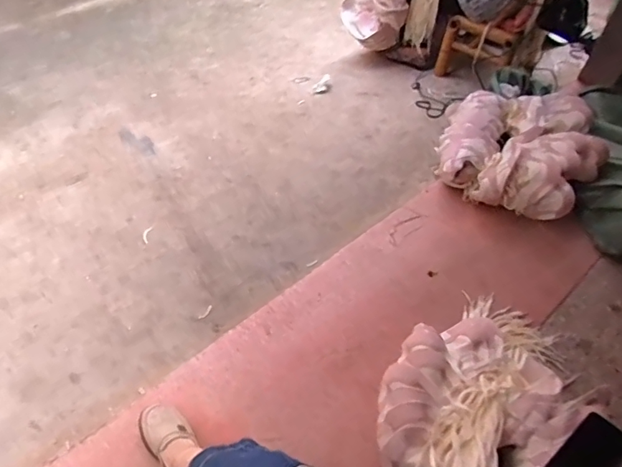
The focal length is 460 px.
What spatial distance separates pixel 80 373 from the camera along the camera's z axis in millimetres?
1061

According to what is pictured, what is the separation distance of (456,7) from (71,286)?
1714 millimetres

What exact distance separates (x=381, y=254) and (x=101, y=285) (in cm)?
76.5

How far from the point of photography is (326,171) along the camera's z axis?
1532 millimetres

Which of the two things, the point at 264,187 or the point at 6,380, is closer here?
the point at 6,380

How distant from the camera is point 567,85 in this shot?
206.7 cm

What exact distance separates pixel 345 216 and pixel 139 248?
610 millimetres

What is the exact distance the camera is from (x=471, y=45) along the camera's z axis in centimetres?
191.6

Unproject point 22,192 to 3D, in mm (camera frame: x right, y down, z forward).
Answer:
(-941, -135, 1510)

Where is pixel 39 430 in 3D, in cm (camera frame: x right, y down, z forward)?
(-57.1, 41.4, 97.4)

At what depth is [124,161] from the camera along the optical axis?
1.605 m

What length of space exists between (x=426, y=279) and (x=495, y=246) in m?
0.249

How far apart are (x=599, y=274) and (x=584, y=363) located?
308mm

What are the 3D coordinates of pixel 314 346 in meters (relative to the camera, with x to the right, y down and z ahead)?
(0.008, 0.268, 1.101)

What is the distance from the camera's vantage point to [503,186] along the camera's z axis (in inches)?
54.14

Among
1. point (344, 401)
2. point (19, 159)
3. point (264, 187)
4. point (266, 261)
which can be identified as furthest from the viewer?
point (19, 159)

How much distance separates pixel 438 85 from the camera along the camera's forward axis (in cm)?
202.5

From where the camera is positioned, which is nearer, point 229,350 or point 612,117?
point 229,350

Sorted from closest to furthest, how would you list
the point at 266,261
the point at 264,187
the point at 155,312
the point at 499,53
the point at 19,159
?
1. the point at 155,312
2. the point at 266,261
3. the point at 264,187
4. the point at 19,159
5. the point at 499,53

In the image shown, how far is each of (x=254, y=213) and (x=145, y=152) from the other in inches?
20.60

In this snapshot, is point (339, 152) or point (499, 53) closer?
point (339, 152)

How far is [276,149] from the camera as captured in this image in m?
1.651

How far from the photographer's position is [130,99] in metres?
1.930
